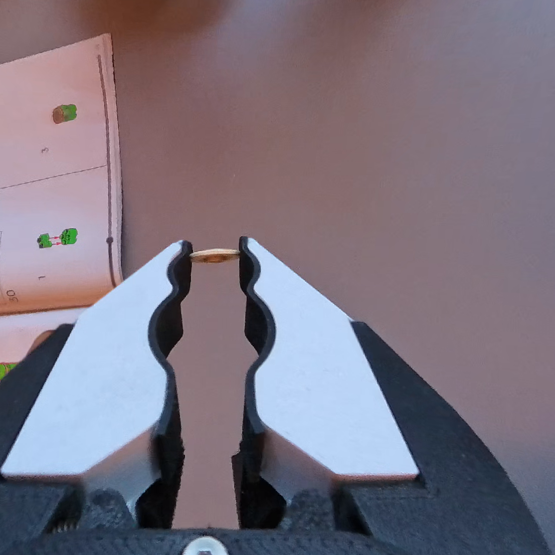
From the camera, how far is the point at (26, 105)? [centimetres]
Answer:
Approx. 27.8 centimetres
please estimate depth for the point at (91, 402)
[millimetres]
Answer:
Approx. 71 millimetres
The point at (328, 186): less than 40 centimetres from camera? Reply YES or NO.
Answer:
YES
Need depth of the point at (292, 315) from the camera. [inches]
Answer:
Approx. 3.9 inches
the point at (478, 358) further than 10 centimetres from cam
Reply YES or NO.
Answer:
YES
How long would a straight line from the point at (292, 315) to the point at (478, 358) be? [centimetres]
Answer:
Approx. 17.8 centimetres
